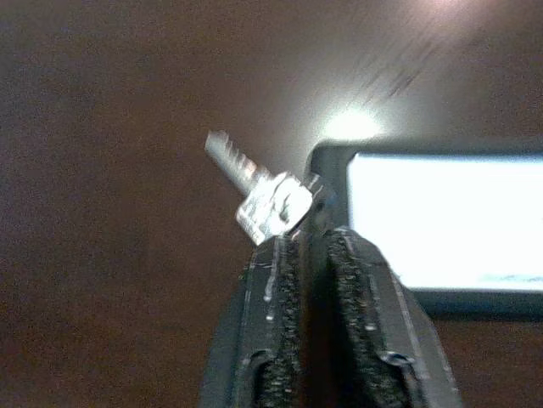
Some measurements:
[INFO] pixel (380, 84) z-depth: 144 mm
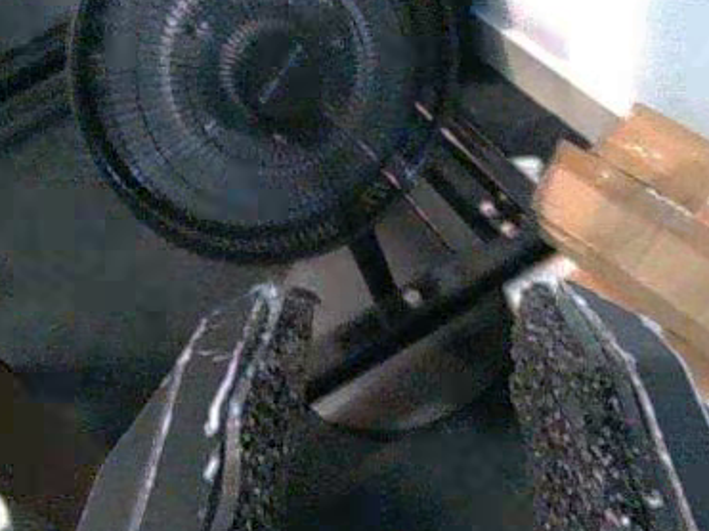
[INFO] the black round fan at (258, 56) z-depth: 636 mm
